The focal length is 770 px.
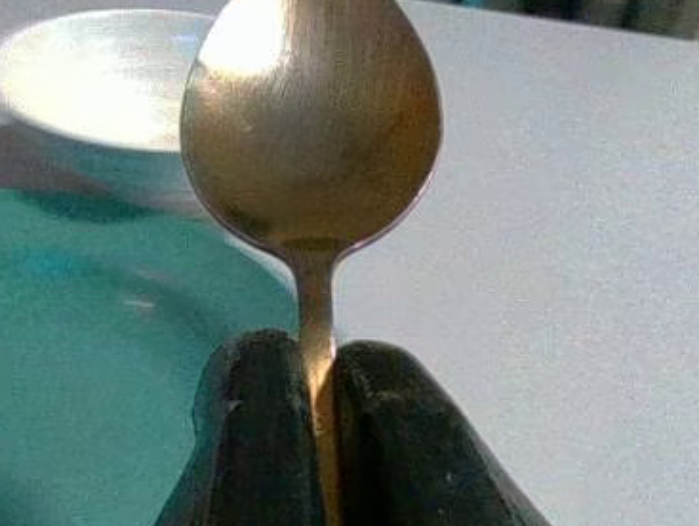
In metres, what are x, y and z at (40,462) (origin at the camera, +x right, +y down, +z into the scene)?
(-0.090, 0.058, 0.215)

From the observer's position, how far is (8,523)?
197 mm

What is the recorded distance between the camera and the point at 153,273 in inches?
10.38

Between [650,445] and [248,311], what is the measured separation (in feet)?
0.52

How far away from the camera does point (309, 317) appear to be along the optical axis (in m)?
0.11

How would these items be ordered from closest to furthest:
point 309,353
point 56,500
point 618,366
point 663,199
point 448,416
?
point 448,416 → point 309,353 → point 56,500 → point 618,366 → point 663,199

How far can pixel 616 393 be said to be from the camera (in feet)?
1.03

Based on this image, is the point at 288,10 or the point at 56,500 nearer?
the point at 288,10

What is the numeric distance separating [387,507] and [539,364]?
0.27 metres

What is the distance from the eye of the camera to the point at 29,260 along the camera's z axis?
0.26 meters

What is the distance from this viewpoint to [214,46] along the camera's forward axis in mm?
127

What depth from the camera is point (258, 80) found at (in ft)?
0.41

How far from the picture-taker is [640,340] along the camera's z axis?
1.131 ft

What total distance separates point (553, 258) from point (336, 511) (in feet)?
1.06

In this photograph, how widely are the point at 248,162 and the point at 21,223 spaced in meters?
0.17

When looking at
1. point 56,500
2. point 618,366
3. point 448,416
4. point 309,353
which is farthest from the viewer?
point 618,366

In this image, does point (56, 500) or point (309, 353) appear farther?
point (56, 500)

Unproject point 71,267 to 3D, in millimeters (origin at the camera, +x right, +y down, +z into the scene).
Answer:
(-98, 2, 263)

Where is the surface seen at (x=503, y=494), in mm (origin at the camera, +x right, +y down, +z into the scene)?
(13, 20, 67)

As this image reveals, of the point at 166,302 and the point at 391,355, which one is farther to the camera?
the point at 166,302

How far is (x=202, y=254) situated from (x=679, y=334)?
0.21 metres

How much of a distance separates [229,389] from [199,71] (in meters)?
0.07

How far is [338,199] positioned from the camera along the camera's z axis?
0.12m
